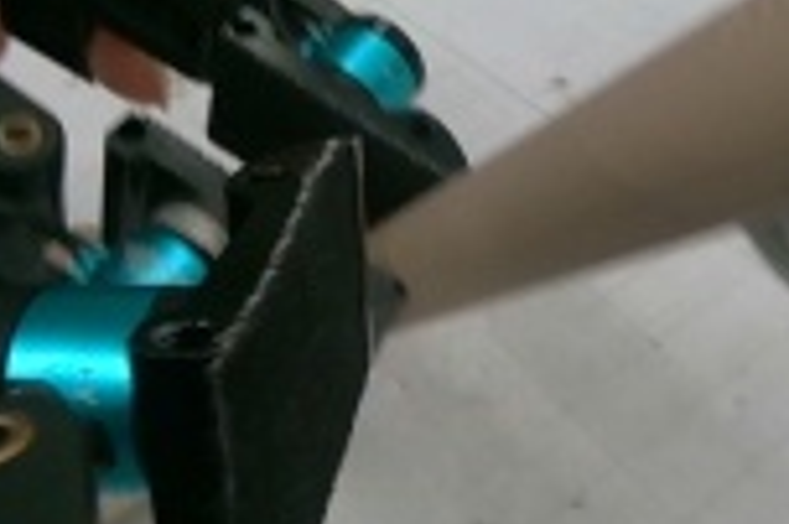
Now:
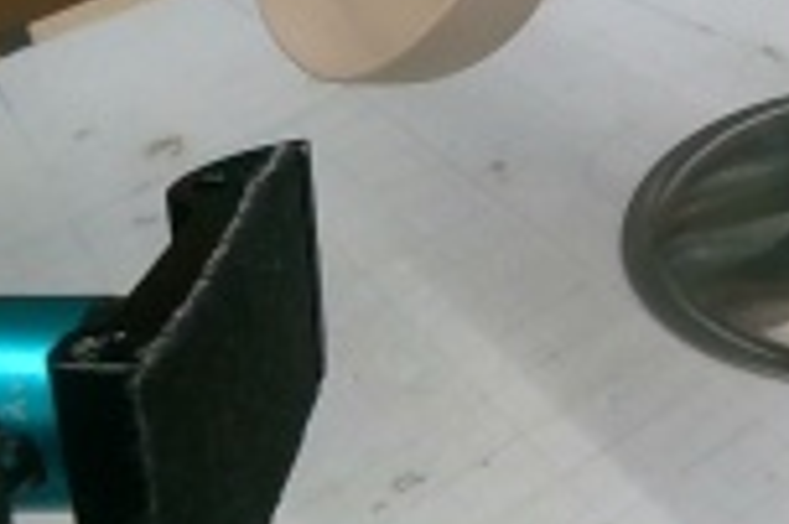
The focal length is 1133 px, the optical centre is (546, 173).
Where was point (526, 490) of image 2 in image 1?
out of view
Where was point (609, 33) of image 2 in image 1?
out of view
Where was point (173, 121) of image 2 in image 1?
hidden
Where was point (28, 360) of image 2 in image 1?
on the gripper
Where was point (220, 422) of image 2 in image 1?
on the gripper
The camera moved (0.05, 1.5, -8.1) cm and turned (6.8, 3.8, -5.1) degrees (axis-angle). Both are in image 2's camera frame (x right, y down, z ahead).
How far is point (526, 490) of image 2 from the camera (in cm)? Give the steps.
Match in image 1: out of view, so can't triangulate
Depth by eye ≈ 28.4 cm
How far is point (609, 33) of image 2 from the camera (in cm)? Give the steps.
Match in image 1: out of view, so can't triangulate
Depth by eye ≈ 48.4 cm
